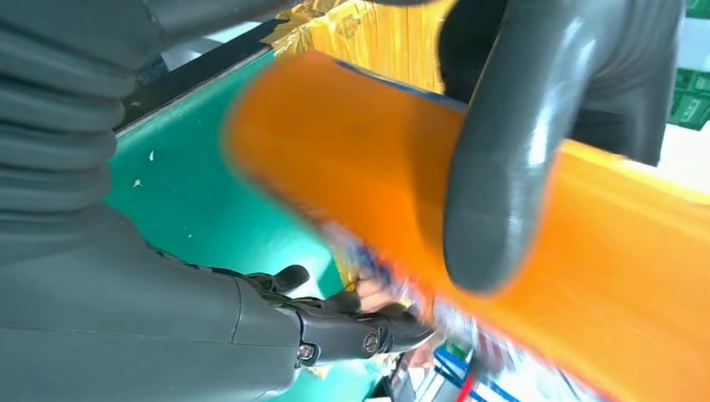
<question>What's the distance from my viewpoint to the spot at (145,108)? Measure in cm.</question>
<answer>19.5 cm</answer>
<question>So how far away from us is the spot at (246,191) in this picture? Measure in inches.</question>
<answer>10.6 in</answer>
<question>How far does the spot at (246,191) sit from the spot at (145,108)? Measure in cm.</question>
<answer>9.2 cm</answer>
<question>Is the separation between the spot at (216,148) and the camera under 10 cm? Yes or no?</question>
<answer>No</answer>
